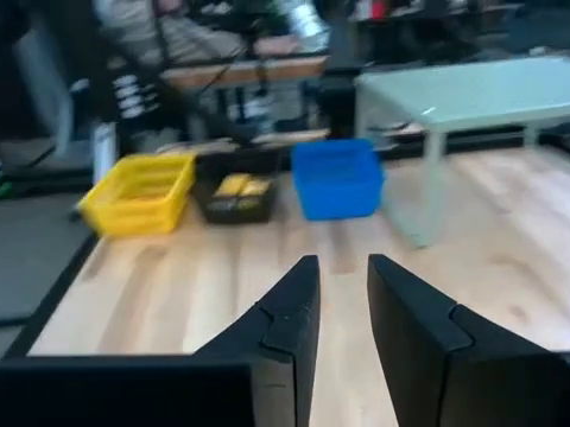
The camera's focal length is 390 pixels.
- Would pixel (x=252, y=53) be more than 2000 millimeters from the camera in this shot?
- Nope.
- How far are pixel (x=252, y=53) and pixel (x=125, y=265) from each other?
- Around 135.0 centimeters.
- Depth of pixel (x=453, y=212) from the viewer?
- Around 49.1 centimeters.
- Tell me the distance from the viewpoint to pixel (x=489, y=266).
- Around 39.5 centimeters.
